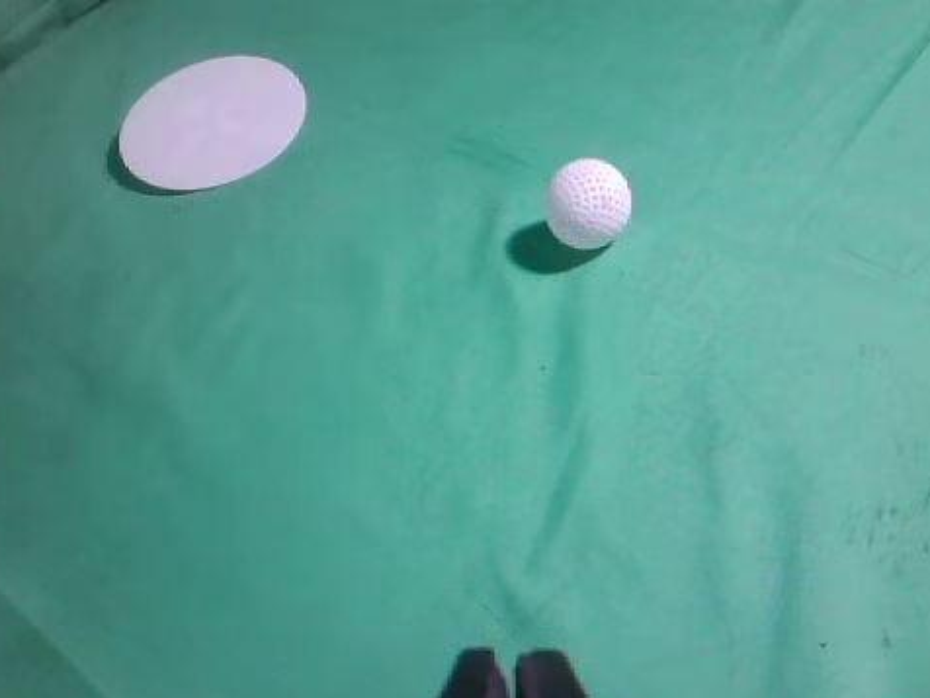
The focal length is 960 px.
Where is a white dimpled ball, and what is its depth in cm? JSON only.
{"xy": [591, 194], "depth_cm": 42.7}
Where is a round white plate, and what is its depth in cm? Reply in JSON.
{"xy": [225, 116], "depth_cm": 60.6}
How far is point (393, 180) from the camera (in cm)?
53.3
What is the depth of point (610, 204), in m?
0.428
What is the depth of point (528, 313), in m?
0.441
